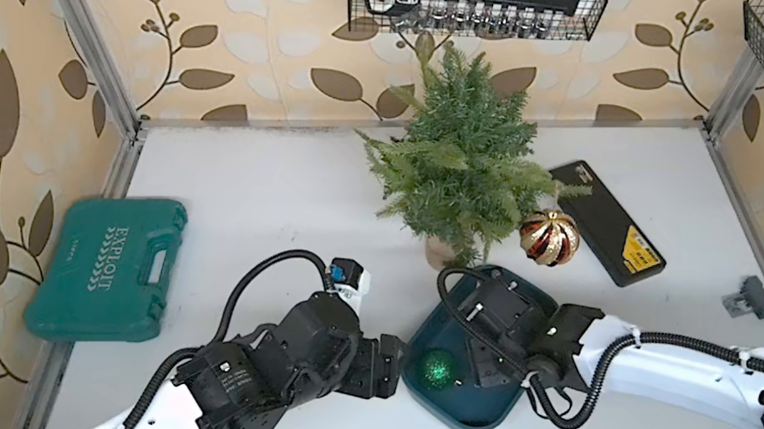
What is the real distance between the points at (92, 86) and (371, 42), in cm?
52.8
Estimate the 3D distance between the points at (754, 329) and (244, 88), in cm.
98.1
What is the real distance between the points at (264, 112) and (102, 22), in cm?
33.2
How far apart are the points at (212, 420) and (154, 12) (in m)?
0.800
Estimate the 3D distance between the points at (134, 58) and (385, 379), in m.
0.813
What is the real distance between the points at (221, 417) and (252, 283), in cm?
21.8
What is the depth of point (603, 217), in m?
1.073
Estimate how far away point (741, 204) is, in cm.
116.7
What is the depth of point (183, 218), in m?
1.057
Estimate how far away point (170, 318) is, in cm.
97.6
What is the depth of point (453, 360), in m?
0.888
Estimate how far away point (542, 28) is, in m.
0.900
